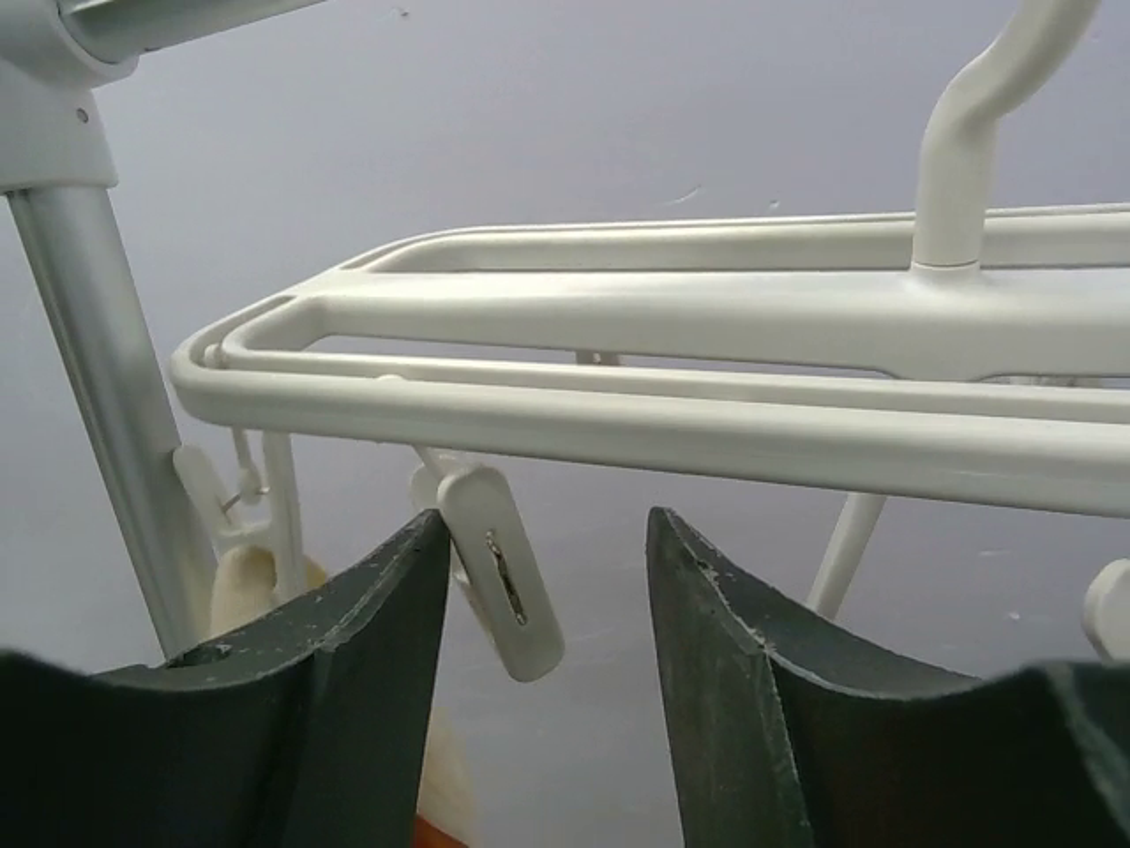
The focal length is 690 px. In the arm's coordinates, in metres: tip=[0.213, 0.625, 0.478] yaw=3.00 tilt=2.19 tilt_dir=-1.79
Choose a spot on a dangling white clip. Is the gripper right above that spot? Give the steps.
Dangling white clip: pixel (504, 575)
Where the gripper would land: (547, 523)
Gap right in the image ≈ -0.010 m
Gap up in the image ≈ -0.010 m
Image right, in the arm's axes = (cos(yaw), sin(yaw)) = (cos(3.00), sin(3.00)) = (-0.990, 0.141)
Image up, in the arm's axes = (-sin(yaw), cos(yaw)) = (-0.141, -0.990)
Move = gap right × image right + gap up × image up = -0.010 × (-0.990, 0.141) + (-0.010) × (-0.141, -0.990) = (0.011, 0.008) m
Target = tip + move = (0.213, 0.625) + (0.011, 0.008) = (0.224, 0.633) m
Length of the move = √(0.011² + 0.008²) = 0.014 m
Lined up (within 0.02 m)? 0.014 < 0.02, so yes
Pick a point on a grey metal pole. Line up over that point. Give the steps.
Grey metal pole: pixel (89, 371)
Where the gripper would land: (547, 523)
Gap right in the image ≈ -0.105 m
Gap up in the image ≈ 0.021 m
Image right, in the arm's axes = (cos(yaw), sin(yaw)) = (cos(3.00), sin(3.00)) = (-0.990, 0.141)
Image up, in the arm's axes = (-sin(yaw), cos(yaw)) = (-0.141, -0.990)
Move = gap right × image right + gap up × image up = -0.105 × (-0.990, 0.141) + 0.021 × (-0.141, -0.990) = (0.101, -0.036) m
Target = tip + move = (0.213, 0.625) + (0.101, -0.036) = (0.314, 0.589) m
Length of the move = √(0.101² + (-0.036)²) = 0.107 m
Lined up before moving (within 0.02 m)? 0.107 ≥ 0.02, so no
